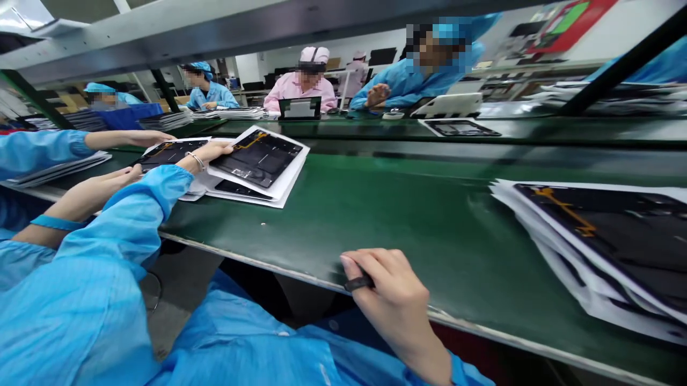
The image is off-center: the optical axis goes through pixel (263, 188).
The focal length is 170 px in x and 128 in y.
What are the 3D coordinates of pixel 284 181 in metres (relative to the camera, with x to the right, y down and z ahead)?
(0.048, -0.022, 0.389)

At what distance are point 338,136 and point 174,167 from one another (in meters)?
1.066

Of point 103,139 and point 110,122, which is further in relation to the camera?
point 110,122

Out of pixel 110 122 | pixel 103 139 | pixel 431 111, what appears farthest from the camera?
pixel 110 122

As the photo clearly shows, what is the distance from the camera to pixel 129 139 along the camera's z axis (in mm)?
548

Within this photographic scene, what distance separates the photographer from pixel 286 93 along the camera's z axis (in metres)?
1.255

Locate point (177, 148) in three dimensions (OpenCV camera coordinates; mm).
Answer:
(-269, -168, 529)

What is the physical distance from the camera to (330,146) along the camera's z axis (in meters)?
1.534

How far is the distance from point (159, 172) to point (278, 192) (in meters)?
0.228

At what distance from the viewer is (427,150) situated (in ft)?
3.687

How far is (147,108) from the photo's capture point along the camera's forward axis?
1.181 m

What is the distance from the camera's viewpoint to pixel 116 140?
21.15 inches

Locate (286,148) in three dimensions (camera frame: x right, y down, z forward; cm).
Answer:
(6.2, -15.0, 47.6)

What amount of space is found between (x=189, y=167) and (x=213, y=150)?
7.0 cm

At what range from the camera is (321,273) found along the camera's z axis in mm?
246

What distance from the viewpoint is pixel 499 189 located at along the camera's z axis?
335 mm

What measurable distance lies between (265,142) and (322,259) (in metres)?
0.393

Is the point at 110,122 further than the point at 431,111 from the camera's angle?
Yes

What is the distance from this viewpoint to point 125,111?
103.4 centimetres

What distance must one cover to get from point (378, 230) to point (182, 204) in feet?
1.383

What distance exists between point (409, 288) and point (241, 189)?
1.109ft

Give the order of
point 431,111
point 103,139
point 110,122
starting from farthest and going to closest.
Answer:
point 110,122 → point 431,111 → point 103,139
